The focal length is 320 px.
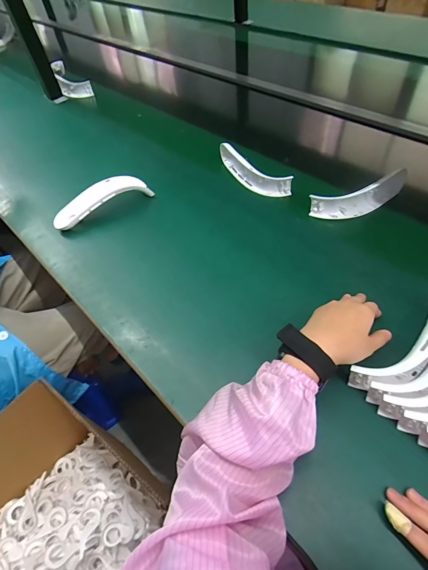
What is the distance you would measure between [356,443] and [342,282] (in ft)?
0.753

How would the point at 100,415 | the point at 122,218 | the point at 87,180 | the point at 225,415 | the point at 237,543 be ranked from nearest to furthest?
the point at 237,543
the point at 225,415
the point at 122,218
the point at 87,180
the point at 100,415

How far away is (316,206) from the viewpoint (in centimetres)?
60.8

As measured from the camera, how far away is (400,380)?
1.302 ft

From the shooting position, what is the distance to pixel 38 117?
1.017m

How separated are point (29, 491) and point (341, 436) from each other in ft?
2.601

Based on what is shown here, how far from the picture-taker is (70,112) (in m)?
1.030

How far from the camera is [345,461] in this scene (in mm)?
356

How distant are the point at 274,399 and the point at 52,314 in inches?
24.45

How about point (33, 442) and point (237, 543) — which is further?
point (33, 442)

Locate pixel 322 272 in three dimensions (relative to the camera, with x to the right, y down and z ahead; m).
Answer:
(0.172, -0.019, 0.516)

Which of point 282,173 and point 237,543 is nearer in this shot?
point 237,543

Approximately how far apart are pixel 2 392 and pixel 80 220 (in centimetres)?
42.0

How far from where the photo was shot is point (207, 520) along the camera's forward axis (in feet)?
0.895

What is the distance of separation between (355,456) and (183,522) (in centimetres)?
19.9

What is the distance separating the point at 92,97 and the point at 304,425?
48.08 inches

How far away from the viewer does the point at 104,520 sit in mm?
727

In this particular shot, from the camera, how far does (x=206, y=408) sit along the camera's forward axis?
1.182ft

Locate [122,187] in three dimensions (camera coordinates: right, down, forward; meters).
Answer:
(-0.184, -0.195, 0.649)

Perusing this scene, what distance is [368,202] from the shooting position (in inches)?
24.57

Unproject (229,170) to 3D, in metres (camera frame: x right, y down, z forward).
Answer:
(0.036, -0.263, 0.746)

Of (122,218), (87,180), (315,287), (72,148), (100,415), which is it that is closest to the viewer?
(315,287)

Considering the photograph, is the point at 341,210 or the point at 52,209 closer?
the point at 341,210
